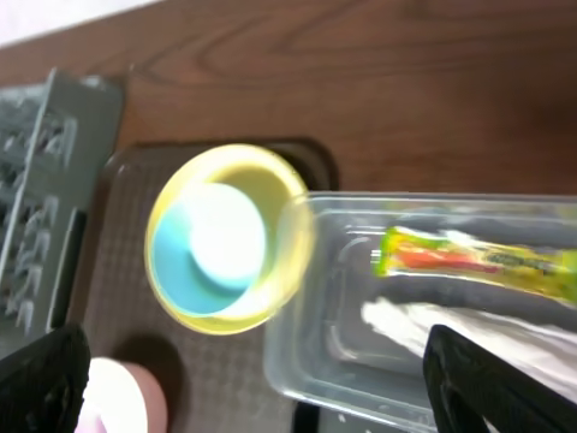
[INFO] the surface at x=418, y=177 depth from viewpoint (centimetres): 35
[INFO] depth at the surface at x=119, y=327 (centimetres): 43
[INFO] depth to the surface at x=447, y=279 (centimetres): 31
